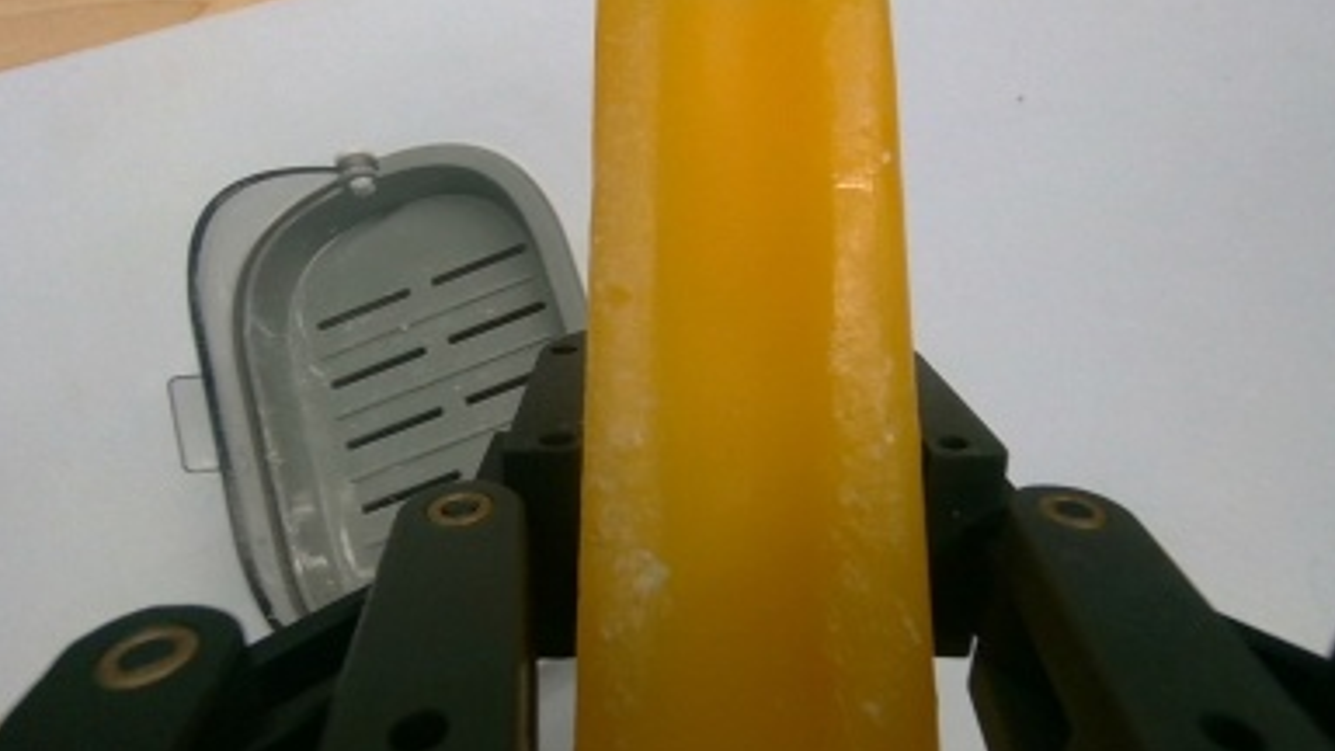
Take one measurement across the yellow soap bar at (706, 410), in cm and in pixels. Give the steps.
Physical span: about 3.3 cm
Opposite edges: (589, 410), (916, 410)
Span in the image = 916 - 589 = 327 px
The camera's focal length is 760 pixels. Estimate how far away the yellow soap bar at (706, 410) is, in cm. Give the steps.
Distance from the camera = focal length * physical span / span in the image = 760 * 3.3 / 327 = 7.7 cm
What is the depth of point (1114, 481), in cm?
24.1
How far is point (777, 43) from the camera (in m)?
0.081
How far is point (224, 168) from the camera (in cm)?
22.4
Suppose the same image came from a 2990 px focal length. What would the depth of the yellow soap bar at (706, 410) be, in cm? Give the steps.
Distance from the camera = focal length * physical span / span in the image = 2990 * 3.3 / 327 = 30.2 cm
